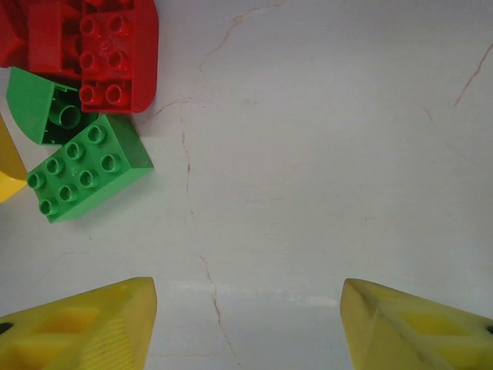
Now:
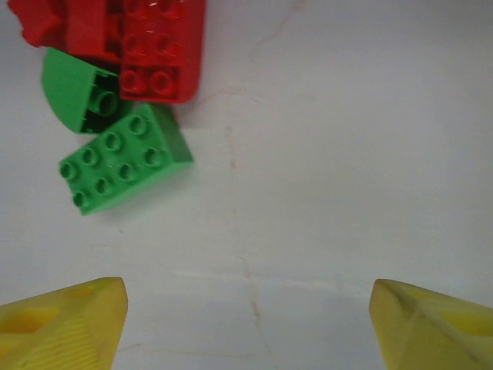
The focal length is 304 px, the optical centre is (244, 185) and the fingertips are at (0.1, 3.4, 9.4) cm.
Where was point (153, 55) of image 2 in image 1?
[108, 69]
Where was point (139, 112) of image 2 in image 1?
[97, 123]
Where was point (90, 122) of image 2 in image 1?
[53, 134]
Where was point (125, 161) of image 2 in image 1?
[86, 168]
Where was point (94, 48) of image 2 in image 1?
[52, 66]
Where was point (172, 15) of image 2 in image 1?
[122, 33]
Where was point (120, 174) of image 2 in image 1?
[81, 181]
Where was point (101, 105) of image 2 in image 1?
[62, 118]
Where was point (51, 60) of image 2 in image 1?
[15, 78]
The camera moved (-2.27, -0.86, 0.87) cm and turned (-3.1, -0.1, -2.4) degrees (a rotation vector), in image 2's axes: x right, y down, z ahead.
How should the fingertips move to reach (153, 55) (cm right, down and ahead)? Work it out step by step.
Match in image 1: (108, 69)
Lens distortion: small
Corrected for the turn = (108, 69) rotated by (3.1, 0.1, 2.4) degrees = (111, 44)
Shift in x = 111 - 153 = -42 px
Pixels from centre = 111 - 244 = -133 px
Depth = (focal length · move right - pixels from centre · move ahead) / shift = (304 · (-2.27) - (-133) · 0.87) / (-42) = (-690.08 - (-115.71)) / (-42) = -574.37 / (-42) = 13.7 cm
Right of the camera = (x - centre x) · depth / focal length = (153 - 244) · 13.7 / 304 = -4.1 cm
Down from the camera = (y - centre y) · depth / focal length = (55 - 185) · 13.7 / 304 = -5.9 cm
From the fingertips = (right, down, depth) - fingertips = (-4.1, -5.9, 13.7) - (0.1, 3.4, 9.4) = (-4.2, -9.3, 4.3) cm
Is that point where the fingertips would close? no
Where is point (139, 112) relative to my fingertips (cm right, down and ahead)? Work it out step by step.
Match in image 1: (97, 123)
Lens distortion: small
Corrected for the turn = (97, 123) rotated by (3.1, 0.1, 2.4) degrees = (99, 100)
Shift in x = 99 - 139 = -40 px
Pixels from centre = 99 - 244 = -145 px
Depth = (focal length · move right - pixels from centre · move ahead) / shift = (304 · (-2.27) - (-145) · 0.87) / (-40) = (-690.08 - (-126.15)) / (-40) = -563.93 / (-40) = 14.1 cm
Right of the camera = (x - centre x) · depth / focal length = (139 - 244) · 14.1 / 304 = -4.9 cm
Down from the camera = (y - centre y) · depth / focal length = (112 - 185) · 14.1 / 304 = -3.4 cm
From the fingertips = (right, down, depth) - fingertips = (-4.9, -3.4, 14.1) - (0.1, 3.4, 9.4) = (-5.0, -6.8, 4.7) cm
Is that point where the fingertips would close? no
